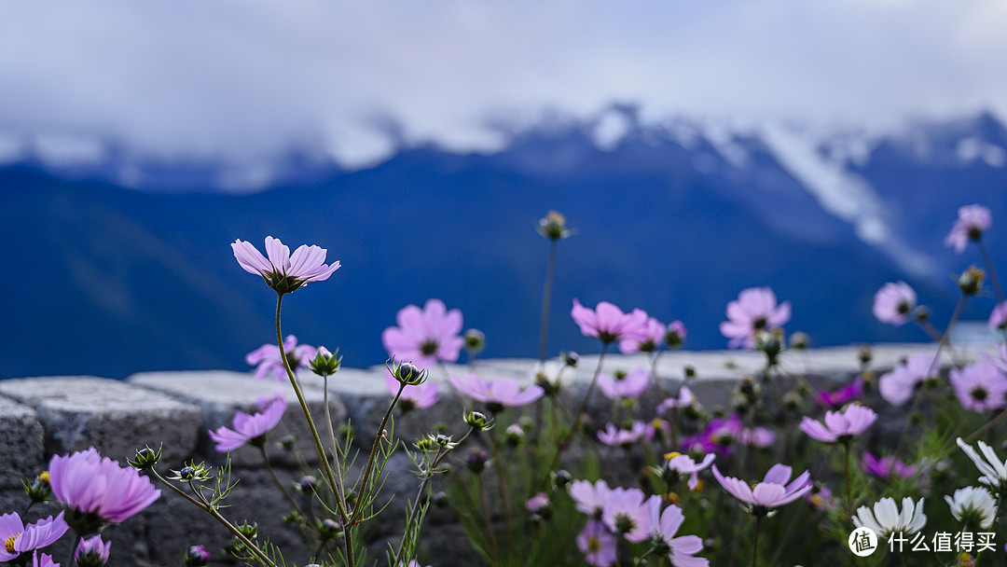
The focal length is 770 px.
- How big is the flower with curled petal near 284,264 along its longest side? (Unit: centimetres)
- 7.1 cm
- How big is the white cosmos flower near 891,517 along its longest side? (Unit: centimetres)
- 6.1 cm
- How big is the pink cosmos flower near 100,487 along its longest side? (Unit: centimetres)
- 6.5 cm
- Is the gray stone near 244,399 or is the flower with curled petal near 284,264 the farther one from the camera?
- The gray stone
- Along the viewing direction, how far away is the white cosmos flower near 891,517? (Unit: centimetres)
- 64.2 cm
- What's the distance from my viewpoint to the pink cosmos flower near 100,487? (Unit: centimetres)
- 45.1 cm
